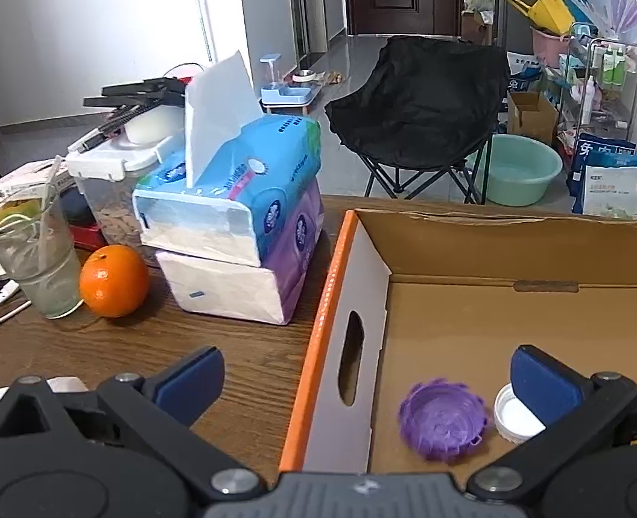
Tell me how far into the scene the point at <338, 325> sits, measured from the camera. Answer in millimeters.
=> It's 264 mm away.
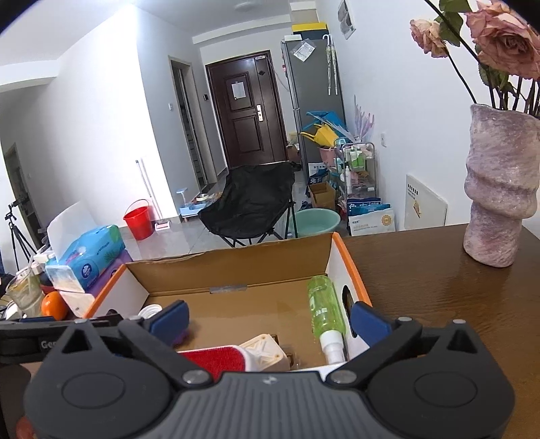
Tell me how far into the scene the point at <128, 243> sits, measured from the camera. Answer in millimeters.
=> It's 2550 mm away.
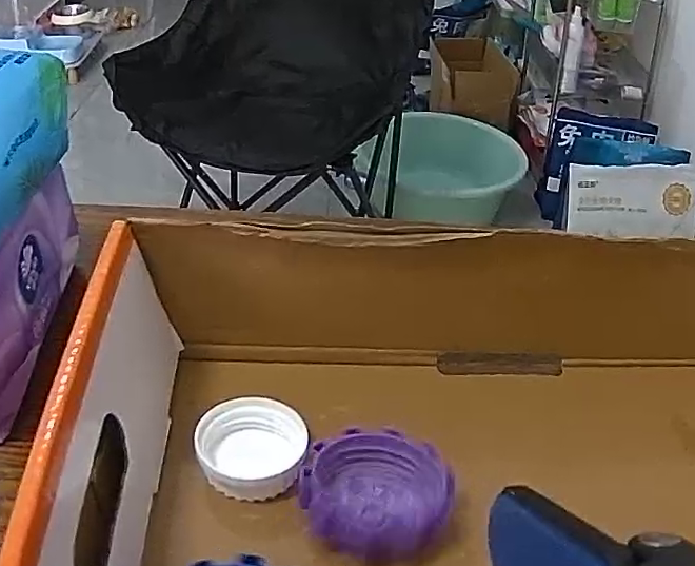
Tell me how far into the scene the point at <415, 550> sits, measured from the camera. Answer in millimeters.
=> It's 265 mm away.
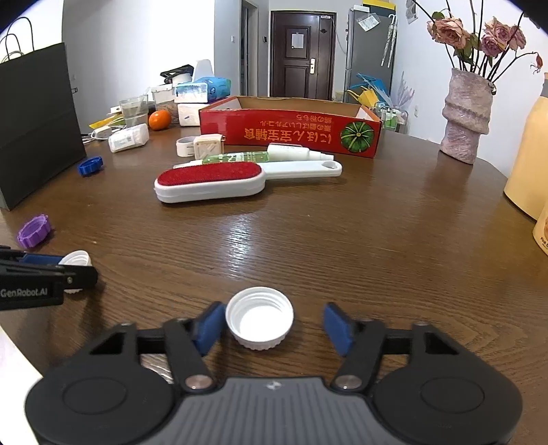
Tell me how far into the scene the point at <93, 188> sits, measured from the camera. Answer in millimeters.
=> It's 327 mm away.
